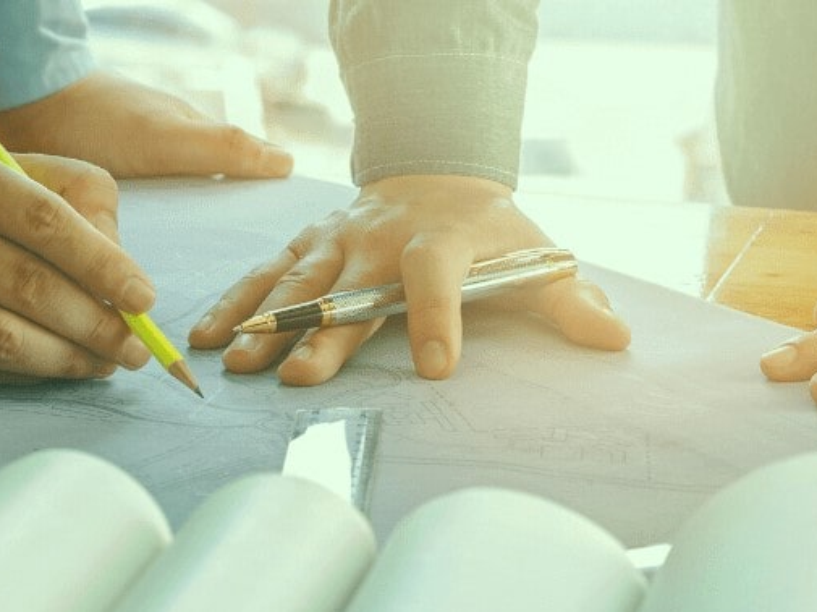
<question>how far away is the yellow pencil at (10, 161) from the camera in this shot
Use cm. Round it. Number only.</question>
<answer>72</answer>
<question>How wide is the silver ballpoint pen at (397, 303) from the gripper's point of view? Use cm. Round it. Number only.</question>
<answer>1</answer>
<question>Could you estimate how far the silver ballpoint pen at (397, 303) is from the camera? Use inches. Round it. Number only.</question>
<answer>27</answer>
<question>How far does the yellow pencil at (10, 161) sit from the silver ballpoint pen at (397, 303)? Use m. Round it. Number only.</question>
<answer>0.15</answer>
